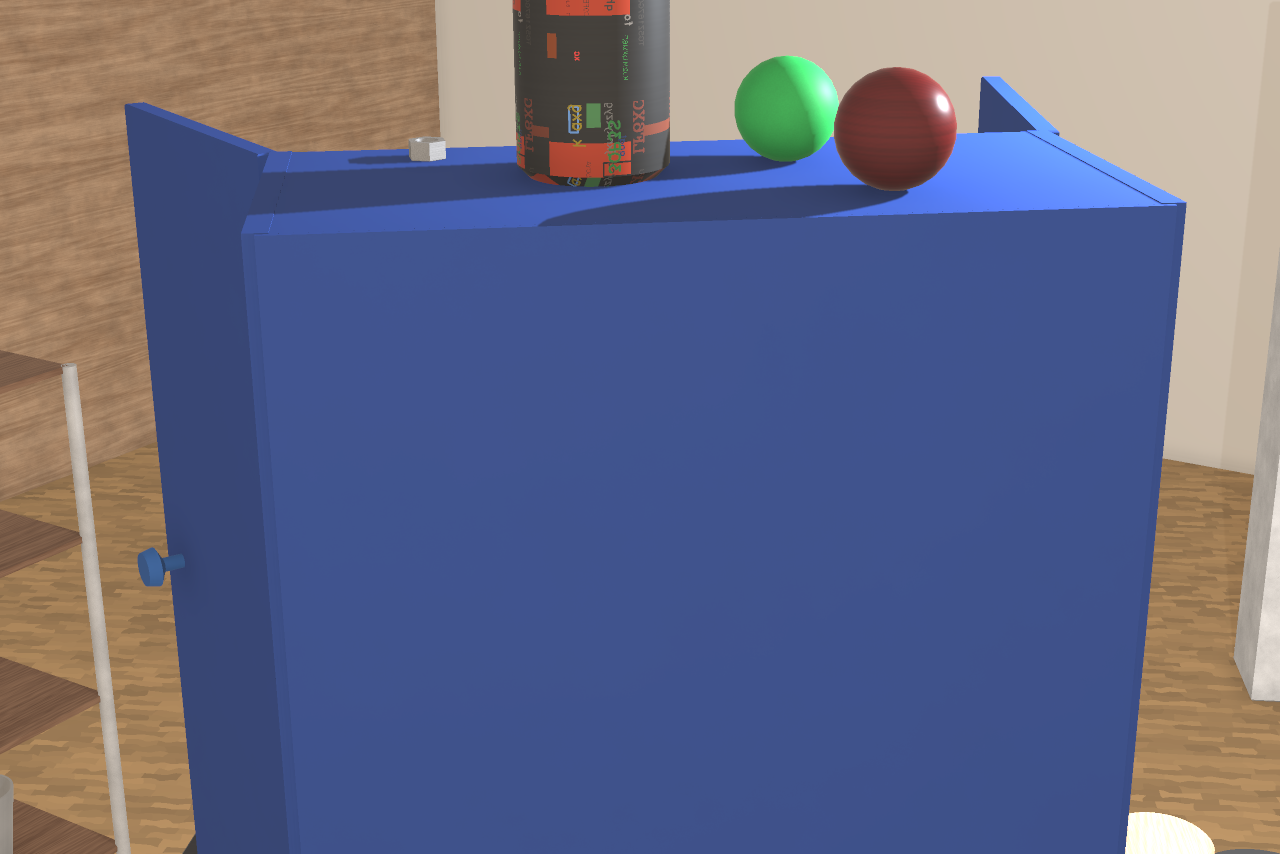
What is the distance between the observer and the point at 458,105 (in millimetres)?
5549

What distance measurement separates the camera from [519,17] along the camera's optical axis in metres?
0.93

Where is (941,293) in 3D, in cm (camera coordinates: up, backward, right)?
(6.5, -89.0, 14.7)

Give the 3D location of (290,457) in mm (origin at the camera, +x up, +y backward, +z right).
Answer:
(-15, -875, -168)

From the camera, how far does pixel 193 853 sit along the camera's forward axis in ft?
4.93

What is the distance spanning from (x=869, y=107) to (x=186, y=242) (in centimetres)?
47.7

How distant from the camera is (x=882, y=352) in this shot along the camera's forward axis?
896mm

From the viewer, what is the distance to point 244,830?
1280mm

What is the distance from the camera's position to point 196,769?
1347mm

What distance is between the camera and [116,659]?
11.836 ft

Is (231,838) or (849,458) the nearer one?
(849,458)

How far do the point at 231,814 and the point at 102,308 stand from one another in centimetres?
350.2

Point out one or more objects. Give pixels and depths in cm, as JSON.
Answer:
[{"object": "nut", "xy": [427, 149], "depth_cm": 100.3}]

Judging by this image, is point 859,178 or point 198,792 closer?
point 859,178

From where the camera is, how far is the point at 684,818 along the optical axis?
0.97 meters

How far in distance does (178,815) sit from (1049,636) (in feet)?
7.80

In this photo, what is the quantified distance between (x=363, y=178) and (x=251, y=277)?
135 mm
